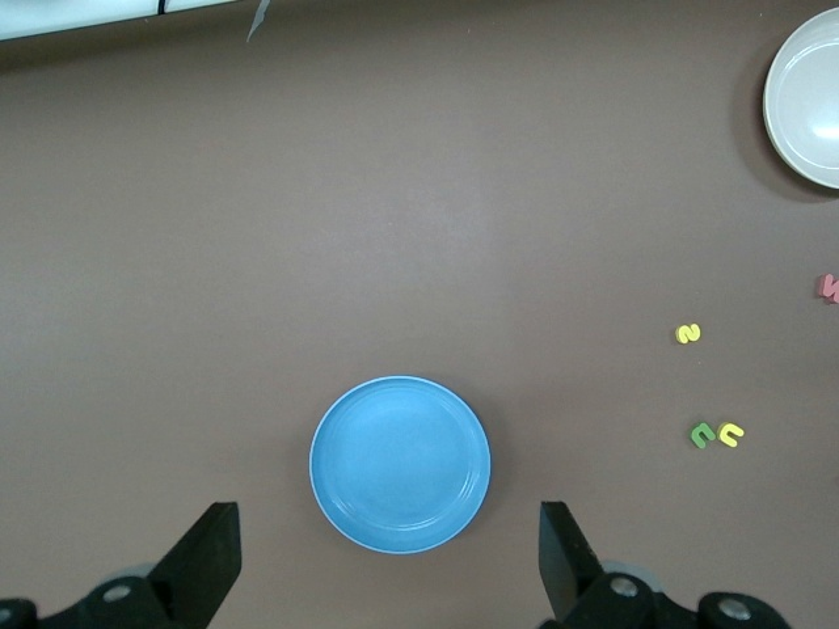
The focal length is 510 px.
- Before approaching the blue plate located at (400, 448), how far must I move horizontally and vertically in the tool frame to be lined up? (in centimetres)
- You'd move 1.6 cm left and 11.8 cm down.
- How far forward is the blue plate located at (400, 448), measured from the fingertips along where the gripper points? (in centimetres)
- That'd be 39.8 cm.
